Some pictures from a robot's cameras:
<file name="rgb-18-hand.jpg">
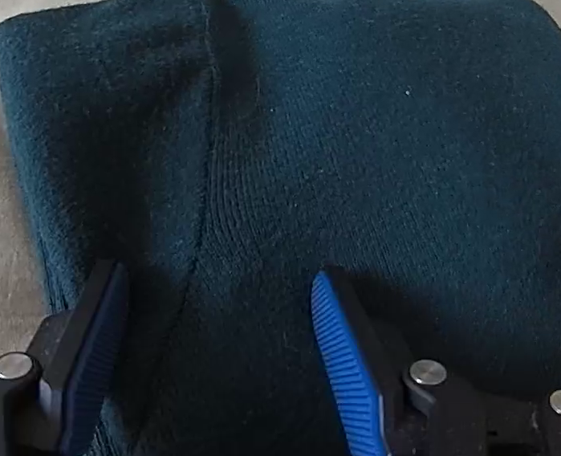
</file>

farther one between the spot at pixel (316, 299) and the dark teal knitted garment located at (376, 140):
the dark teal knitted garment located at (376, 140)
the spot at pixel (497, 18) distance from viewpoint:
16.8 cm
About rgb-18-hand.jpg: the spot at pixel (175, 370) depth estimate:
10.2 cm
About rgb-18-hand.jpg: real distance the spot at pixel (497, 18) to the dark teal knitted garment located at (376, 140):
8.7 cm
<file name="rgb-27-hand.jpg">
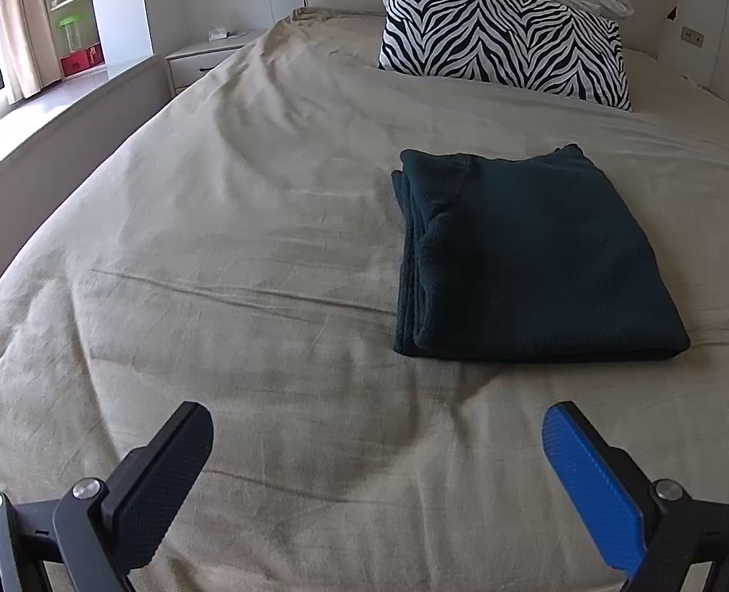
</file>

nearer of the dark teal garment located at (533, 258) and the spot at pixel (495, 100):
the dark teal garment located at (533, 258)
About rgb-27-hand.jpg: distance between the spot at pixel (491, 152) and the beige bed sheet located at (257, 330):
37.7 cm
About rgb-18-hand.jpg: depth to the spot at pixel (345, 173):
13.2 cm
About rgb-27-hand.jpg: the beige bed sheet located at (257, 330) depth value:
28.5 cm
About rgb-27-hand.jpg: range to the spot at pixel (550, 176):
37.0 cm
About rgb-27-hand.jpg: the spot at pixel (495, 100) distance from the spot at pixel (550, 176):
36.4 cm
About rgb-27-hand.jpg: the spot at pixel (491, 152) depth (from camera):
48.2 cm
